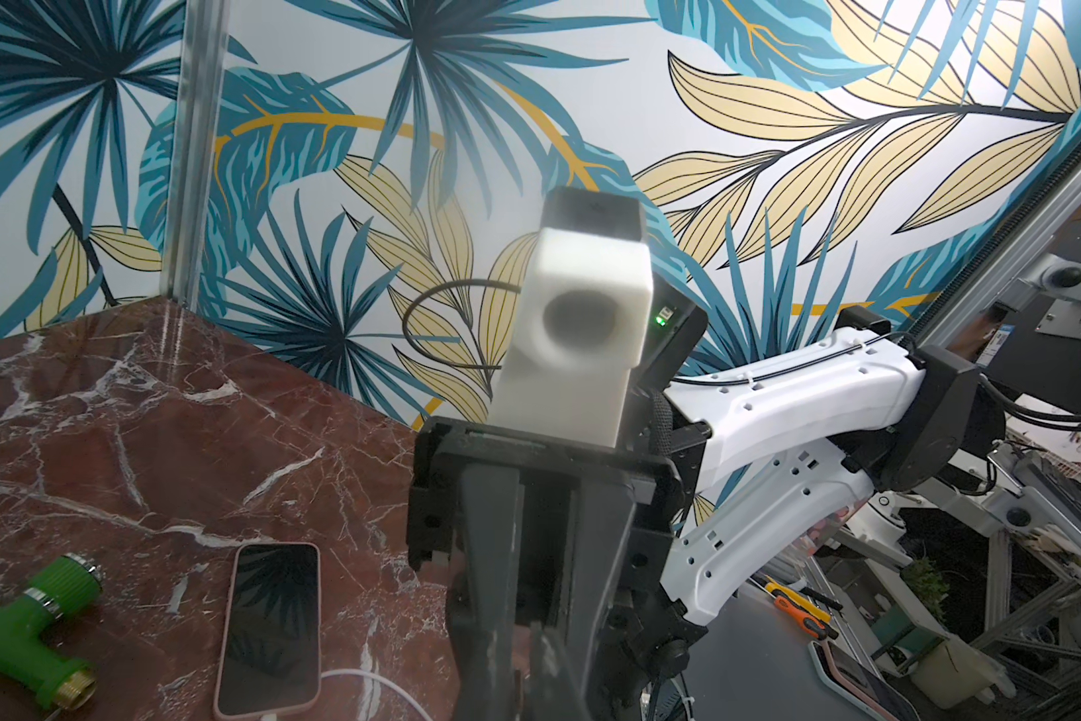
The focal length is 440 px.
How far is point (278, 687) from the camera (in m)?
0.358
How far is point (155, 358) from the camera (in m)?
0.578
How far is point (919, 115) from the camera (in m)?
0.521
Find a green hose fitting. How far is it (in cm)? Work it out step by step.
Position in the image: (10, 633)
Edges: (4, 606), (56, 708)
Size in the image = √((56 − 4)² + (708 − 606)²) = 114 px
Actual size ≈ 7.6 cm
Depth = focal length × actual size ÷ size in the image = 440 × 7.6 ÷ 114 = 29.3 cm
